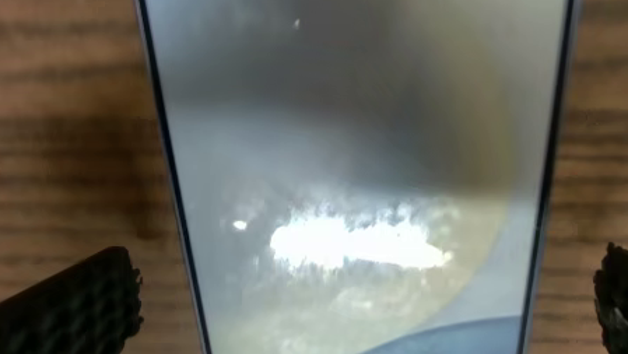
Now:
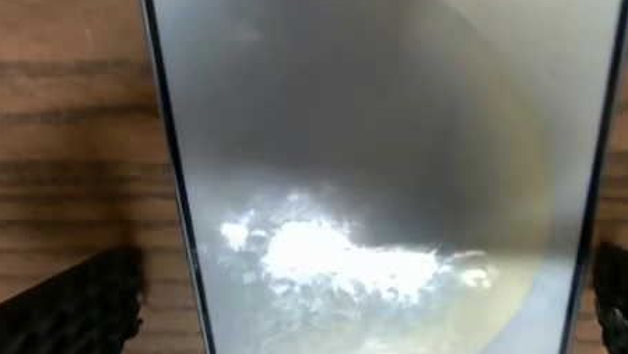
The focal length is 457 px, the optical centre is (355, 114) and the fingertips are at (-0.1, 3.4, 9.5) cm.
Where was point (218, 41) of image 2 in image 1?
[202, 3]
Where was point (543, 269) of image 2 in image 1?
[508, 214]
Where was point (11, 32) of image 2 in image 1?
out of view
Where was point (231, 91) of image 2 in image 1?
[215, 51]
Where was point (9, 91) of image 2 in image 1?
[8, 51]
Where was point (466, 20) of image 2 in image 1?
out of view
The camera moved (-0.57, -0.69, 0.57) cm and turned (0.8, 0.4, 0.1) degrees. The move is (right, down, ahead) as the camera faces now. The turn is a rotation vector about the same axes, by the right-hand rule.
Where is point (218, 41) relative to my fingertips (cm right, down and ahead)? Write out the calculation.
Same point in image 1: (202, 3)
Lens distortion: small
Without the rotation = (202, 3) rotated by (-0.8, -0.4, -0.1) degrees = (199, 10)
Shift in y = 10 − 41 = -31 px
Pixels from centre = 10 − 114 = -104 px
Depth = (focal length × move down − pixels from centre × move ahead) ÷ shift = (457 × (-0.69) − (-104) × 0.57) ÷ (-31) = (-315.33 − (-59.28)) ÷ (-31) = -256.05 ÷ (-31) = 8.3 cm
Right of the camera = (x − centre x) × depth ÷ focal length = (218 − 355) × 8.3 ÷ 457 = -2.5 cm
Down from the camera = (y − centre y) × depth ÷ focal length = (41 − 114) × 8.3 ÷ 457 = -1.3 cm
From the fingertips = (right, down, depth) − fingertips = (-2.5, -1.3, 8.3) − (-0.1, 3.4, 9.5) = (-2.4, -4.7, -1.2) cm
Is that point where the fingertips would close? no
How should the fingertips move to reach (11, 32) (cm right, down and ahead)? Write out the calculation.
Same point in image 1: out of view, so can't triangulate
Depth ≈ 7.9 cm
Right of the camera = (x − centre x) × depth ÷ focal length = (11 − 355) × 7.9 ÷ 457 = -5.9 cm
Down from the camera = (y − centre y) × depth ÷ focal length = (32 − 114) × 7.9 ÷ 457 = -1.4 cm
From the fingertips = (right, down, depth) − fingertips = (-5.9, -1.4, 7.9) − (-0.1, 3.4, 9.5) = (-5.8, -4.8, -1.6) cm
Is that point where the fingertips would close? no
